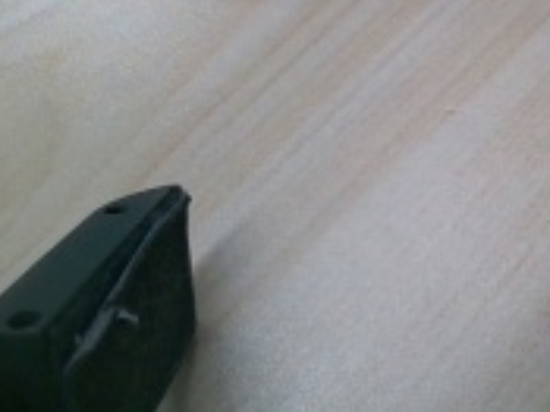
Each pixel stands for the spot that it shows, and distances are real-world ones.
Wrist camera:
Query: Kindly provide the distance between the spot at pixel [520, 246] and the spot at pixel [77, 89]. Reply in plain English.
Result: Straight-line distance, the spot at pixel [520, 246] to the spot at pixel [77, 89]: 8.4 centimeters.
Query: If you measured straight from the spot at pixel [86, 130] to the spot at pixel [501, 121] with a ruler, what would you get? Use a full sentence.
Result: Measured in 3D, the distance from the spot at pixel [86, 130] to the spot at pixel [501, 121] is 7.3 centimeters.
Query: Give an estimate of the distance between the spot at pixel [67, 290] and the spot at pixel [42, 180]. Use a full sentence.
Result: The distance separating the spot at pixel [67, 290] and the spot at pixel [42, 180] is roughly 5.5 centimeters.
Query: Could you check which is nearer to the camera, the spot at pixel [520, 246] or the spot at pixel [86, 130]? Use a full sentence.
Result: From the camera's viewpoint, the closer of the spot at pixel [520, 246] and the spot at pixel [86, 130] is the spot at pixel [520, 246].
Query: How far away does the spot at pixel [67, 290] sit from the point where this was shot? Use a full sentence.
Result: From the viewpoint of this photo, the spot at pixel [67, 290] is 7.1 centimeters away.
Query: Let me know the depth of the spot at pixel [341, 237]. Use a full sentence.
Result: The spot at pixel [341, 237] lies at roughly 10.9 centimeters from the camera.
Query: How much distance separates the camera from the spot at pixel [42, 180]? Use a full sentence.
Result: Looking through the camera, the spot at pixel [42, 180] is about 12.2 centimeters away.
